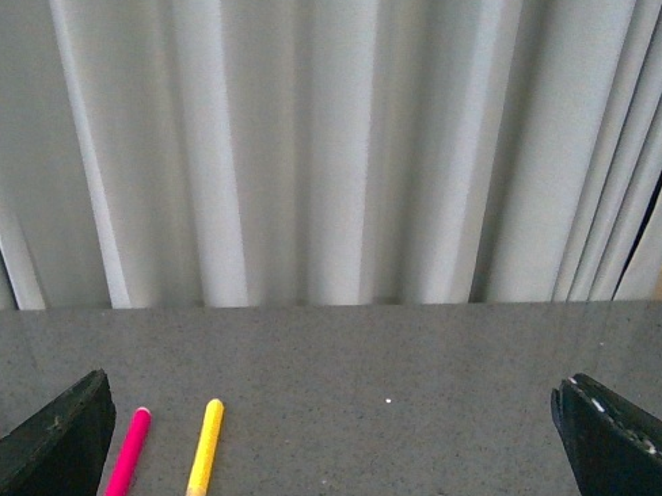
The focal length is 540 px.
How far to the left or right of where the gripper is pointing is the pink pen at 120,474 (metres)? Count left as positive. +0.137
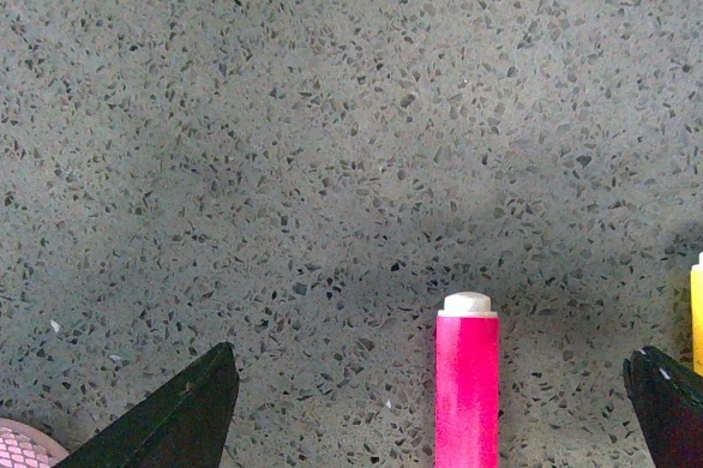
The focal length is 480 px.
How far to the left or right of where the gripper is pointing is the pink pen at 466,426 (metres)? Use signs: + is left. -0.011
